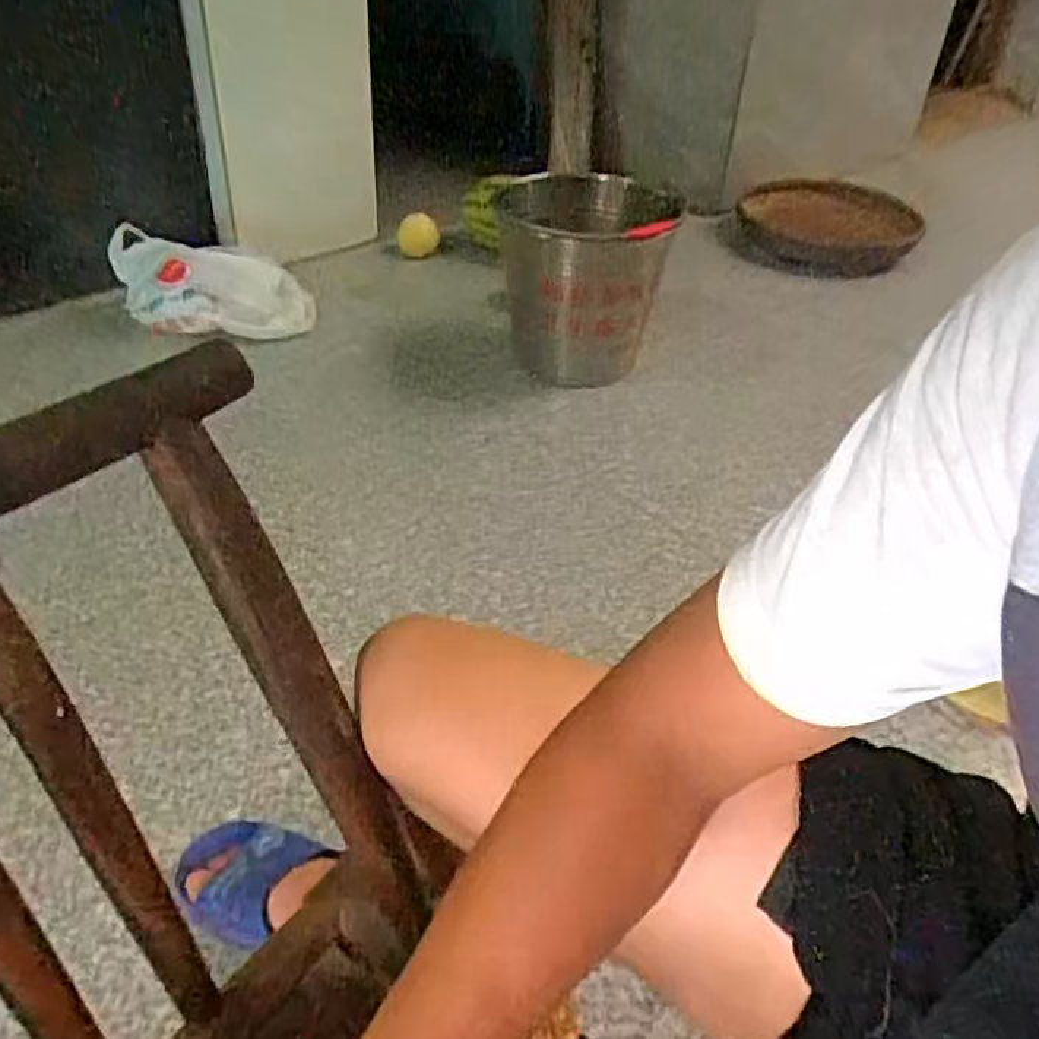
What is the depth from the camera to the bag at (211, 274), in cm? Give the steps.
Edges: (111, 269), (317, 318)
Actual size across the line of sight ≈ 33.3 cm
Size in the image = √((317 - 111)² + (318 - 269)²) = 212 px
Focal length ≈ 890 px
Distance from the camera = focal length · actual size / size in the image = 890 · 33.3 / 212 = 139.8 cm
